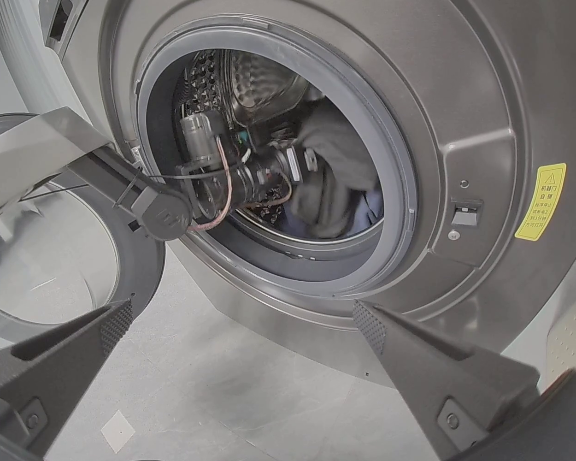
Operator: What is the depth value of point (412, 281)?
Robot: Somewhere near 21.6 centimetres.
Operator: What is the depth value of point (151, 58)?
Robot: Somewhere near 15.4 centimetres.
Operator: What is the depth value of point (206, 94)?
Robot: Somewhere near 25.8 centimetres.
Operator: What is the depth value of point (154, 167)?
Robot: Somewhere near 28.5 centimetres.
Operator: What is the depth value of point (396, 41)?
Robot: Somewhere near 9.5 centimetres.
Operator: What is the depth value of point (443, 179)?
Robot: Somewhere near 13.9 centimetres.
